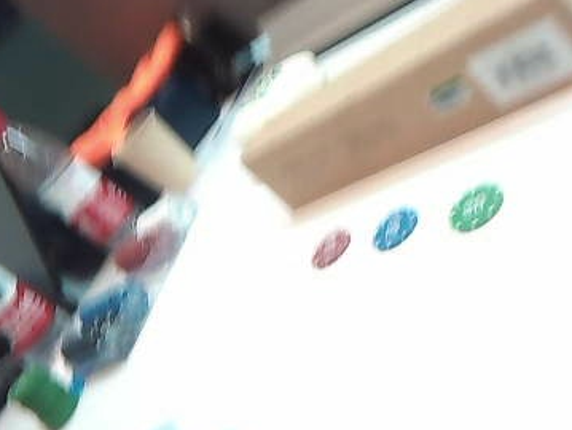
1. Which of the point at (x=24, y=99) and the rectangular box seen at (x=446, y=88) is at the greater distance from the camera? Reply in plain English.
Of the point at (x=24, y=99) and the rectangular box seen at (x=446, y=88), the more remote from the camera is the point at (x=24, y=99).
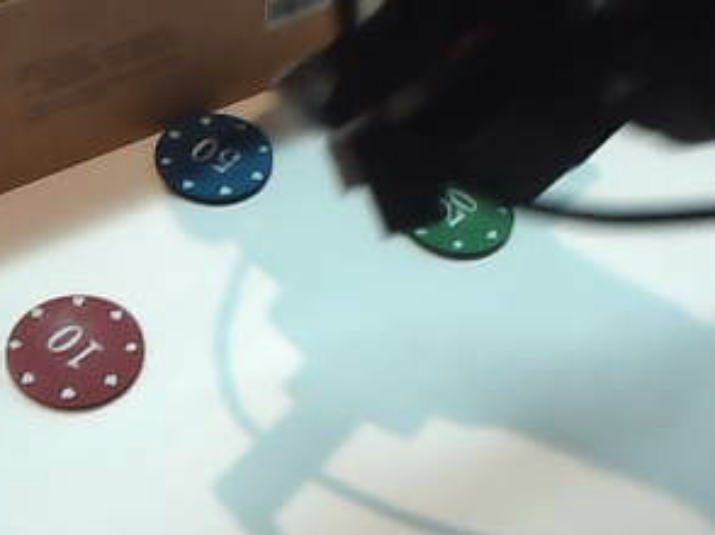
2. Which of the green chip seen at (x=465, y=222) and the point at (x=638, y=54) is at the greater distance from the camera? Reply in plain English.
Of the green chip seen at (x=465, y=222) and the point at (x=638, y=54), the more remote from the camera is the green chip seen at (x=465, y=222).
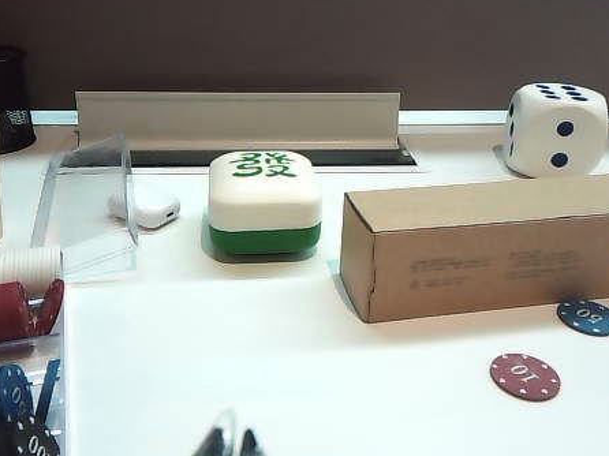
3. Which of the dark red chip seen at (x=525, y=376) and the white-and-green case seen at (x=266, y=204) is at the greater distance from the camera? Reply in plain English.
Of the dark red chip seen at (x=525, y=376) and the white-and-green case seen at (x=266, y=204), the more remote from the camera is the white-and-green case.
